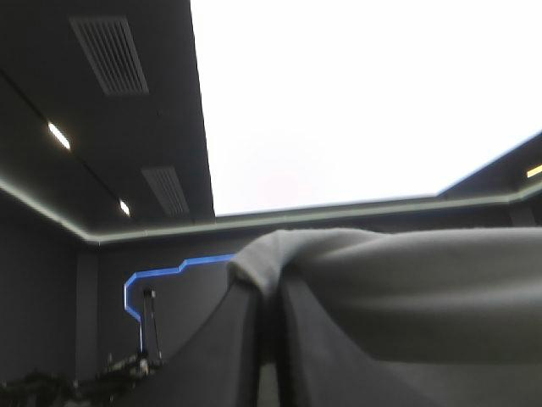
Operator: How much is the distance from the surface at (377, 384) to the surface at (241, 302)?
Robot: 36 millimetres
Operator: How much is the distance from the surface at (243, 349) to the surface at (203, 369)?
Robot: 10 millimetres
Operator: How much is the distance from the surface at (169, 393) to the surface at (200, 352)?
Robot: 13 millimetres
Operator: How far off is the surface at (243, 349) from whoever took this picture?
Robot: 77 millimetres
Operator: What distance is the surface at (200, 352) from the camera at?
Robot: 74 millimetres
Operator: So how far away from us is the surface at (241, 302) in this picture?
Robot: 92 millimetres
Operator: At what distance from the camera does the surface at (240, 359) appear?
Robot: 73 millimetres
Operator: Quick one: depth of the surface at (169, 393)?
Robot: 61 millimetres
